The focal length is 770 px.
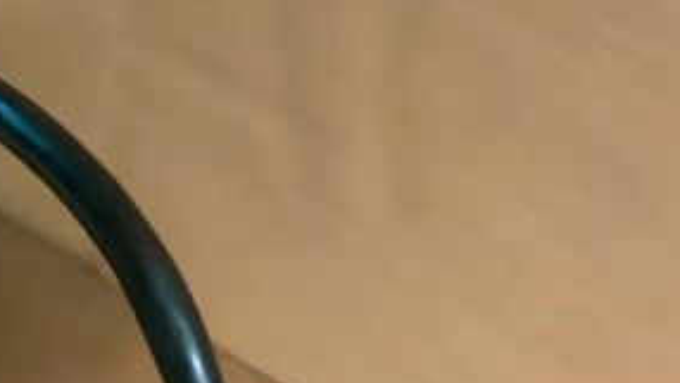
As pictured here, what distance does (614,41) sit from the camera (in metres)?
0.199

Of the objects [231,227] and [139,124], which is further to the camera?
[231,227]

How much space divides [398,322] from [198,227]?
8.6cm

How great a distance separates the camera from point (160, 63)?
248 mm

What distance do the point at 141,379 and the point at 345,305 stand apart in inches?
4.17

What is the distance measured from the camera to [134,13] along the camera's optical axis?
0.238 metres

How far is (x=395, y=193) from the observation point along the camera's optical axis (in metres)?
0.255

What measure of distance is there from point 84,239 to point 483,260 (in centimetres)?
19.2

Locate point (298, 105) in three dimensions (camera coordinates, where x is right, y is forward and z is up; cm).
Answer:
(-1.4, 24.1, 2.6)

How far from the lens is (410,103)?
0.755 ft

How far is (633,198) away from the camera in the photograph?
227 mm

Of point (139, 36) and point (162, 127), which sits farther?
point (162, 127)

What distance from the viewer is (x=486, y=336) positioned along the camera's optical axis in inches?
11.17

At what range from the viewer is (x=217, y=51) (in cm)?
23.7

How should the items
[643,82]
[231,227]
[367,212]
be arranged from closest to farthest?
[643,82] → [367,212] → [231,227]

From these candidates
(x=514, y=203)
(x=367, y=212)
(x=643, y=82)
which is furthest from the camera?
(x=367, y=212)

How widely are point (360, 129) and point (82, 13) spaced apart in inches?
3.87

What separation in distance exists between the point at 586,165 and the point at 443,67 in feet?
0.157

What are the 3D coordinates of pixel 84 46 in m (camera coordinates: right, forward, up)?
(-0.087, 0.255, 0.050)

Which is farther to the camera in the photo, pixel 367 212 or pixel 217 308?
pixel 217 308

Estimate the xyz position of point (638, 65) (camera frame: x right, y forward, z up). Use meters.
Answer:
(0.071, 0.201, 0.030)

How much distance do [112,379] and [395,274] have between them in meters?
0.142

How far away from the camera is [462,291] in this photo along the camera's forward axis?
274 millimetres
